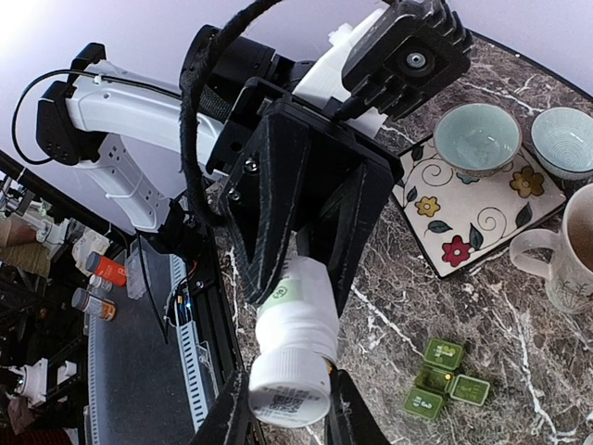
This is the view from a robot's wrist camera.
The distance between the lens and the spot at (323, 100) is 15.8 cm.
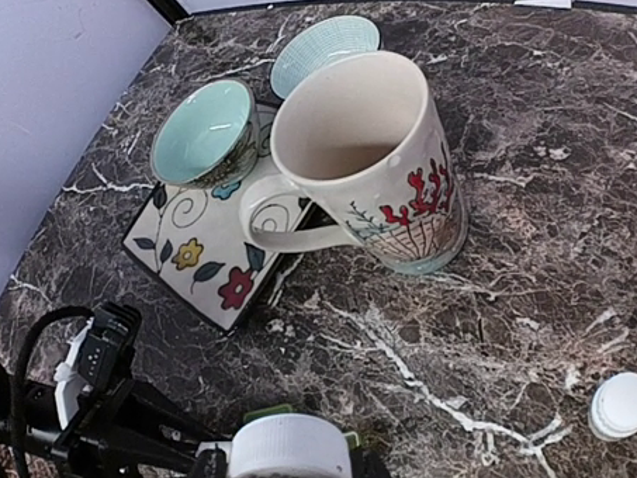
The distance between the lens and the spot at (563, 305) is 28.3 cm.
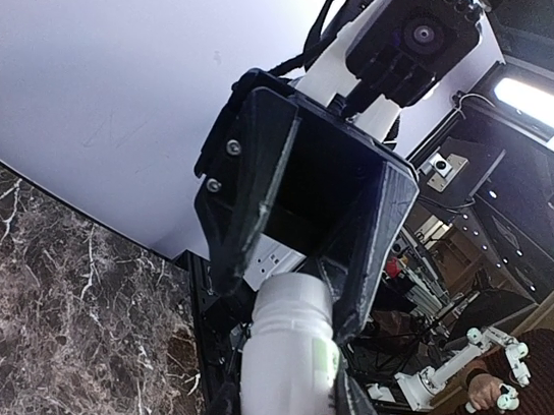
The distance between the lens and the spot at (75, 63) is 53.1 cm.
